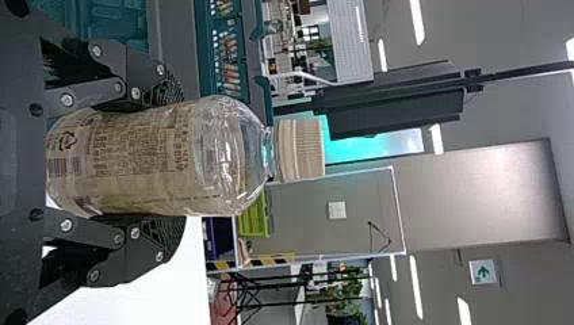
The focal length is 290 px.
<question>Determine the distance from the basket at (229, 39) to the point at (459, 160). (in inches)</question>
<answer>roughly 80.8 in</answer>
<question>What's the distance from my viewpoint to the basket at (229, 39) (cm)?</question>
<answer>roughly 58.6 cm</answer>
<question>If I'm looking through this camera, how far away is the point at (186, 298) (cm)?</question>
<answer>roughly 65.9 cm</answer>
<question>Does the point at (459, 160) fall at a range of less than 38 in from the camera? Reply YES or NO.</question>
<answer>NO</answer>
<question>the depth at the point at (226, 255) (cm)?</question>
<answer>roughly 228.1 cm</answer>
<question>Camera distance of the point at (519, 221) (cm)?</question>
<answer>roughly 202.5 cm</answer>
